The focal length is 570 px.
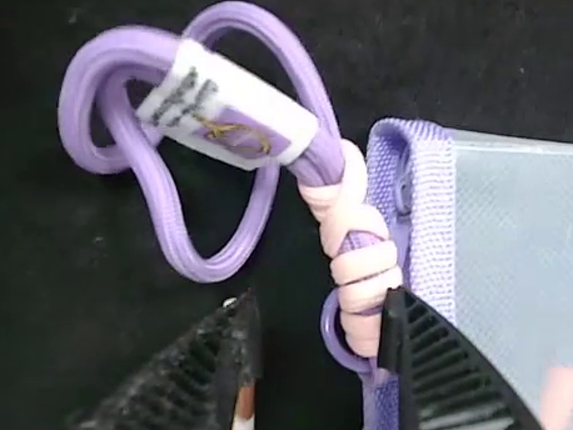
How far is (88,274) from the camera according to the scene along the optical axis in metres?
0.14

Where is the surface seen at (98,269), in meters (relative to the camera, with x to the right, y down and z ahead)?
(-0.046, 0.013, 0.141)

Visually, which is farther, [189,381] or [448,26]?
[448,26]

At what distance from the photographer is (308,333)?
0.512ft

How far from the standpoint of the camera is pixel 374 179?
0.13m

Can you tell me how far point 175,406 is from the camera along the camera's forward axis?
0.10 m

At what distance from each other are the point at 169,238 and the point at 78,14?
0.195 feet

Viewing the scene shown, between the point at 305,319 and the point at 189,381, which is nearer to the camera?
the point at 189,381

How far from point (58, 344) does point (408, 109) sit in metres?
0.11

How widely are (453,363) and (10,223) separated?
0.341 ft

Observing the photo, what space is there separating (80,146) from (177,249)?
0.03m

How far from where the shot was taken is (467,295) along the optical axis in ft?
0.48

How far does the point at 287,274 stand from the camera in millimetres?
153

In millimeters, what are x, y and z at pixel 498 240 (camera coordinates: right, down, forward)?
(56, 7, 147)

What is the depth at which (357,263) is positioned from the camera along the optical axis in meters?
0.12

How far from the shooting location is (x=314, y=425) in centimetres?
15.8

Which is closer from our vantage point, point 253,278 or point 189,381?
point 189,381

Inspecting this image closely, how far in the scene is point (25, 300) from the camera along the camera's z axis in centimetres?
13.8

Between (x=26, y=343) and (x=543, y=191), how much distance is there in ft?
0.45

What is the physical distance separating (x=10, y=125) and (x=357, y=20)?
8.9cm

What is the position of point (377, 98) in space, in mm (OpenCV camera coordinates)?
(25, -32, 156)
